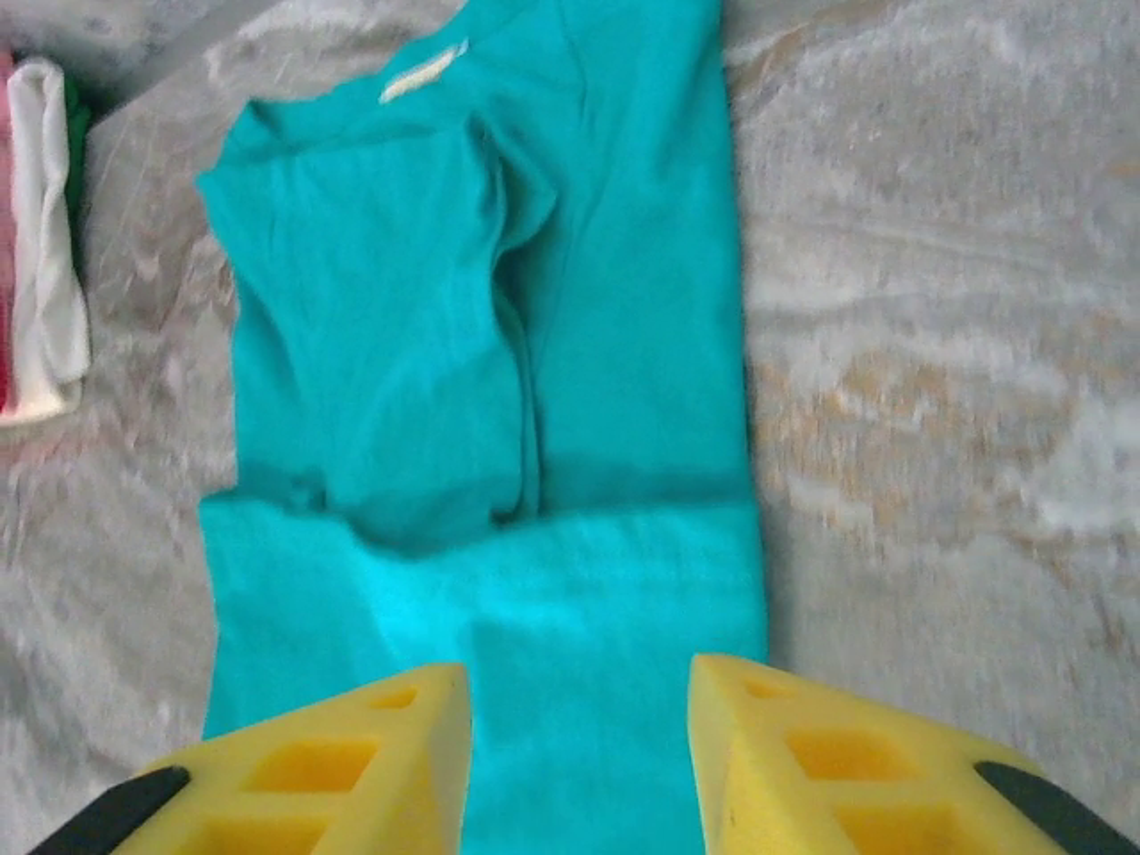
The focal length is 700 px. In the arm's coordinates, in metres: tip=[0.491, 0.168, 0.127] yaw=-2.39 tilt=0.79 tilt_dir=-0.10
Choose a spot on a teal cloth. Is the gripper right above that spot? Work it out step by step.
Teal cloth: pixel (496, 476)
Where the gripper would land: (802, 601)
Gap right in the image ≈ -0.094 m
Gap up in the image ≈ 0.036 m
Image right, in the arm's axes = (cos(yaw), sin(yaw)) = (cos(-2.39), sin(-2.39)) = (-0.731, -0.683)
Image up, in the arm's axes = (-sin(yaw), cos(yaw)) = (0.683, -0.731)
Move = gap right * image right + gap up * image up = -0.094 * (-0.731, -0.683) + 0.036 * (0.683, -0.731) = (0.093, 0.038) m
New position = tip + move = (0.491, 0.168) + (0.093, 0.038) = (0.584, 0.206) m
Distance to move = sqrt(0.093^2 + 0.038^2) = 0.100 m
Lined up (within 0.02 m)? 0.100 >= 0.02, so no
